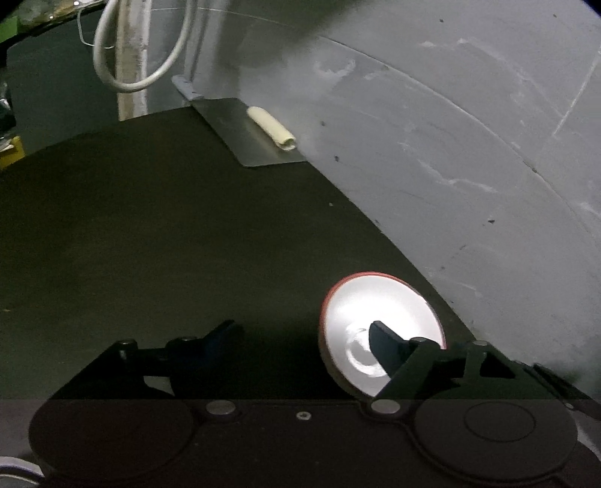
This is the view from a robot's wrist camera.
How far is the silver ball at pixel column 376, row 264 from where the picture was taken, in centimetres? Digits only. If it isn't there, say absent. absent
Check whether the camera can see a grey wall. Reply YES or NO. YES
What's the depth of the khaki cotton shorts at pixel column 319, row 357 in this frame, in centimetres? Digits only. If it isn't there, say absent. absent
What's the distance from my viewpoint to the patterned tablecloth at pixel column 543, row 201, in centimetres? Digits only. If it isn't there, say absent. absent
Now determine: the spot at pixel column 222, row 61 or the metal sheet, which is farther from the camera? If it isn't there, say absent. spot at pixel column 222, row 61
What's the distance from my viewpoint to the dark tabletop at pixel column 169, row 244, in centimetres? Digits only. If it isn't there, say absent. 19.6
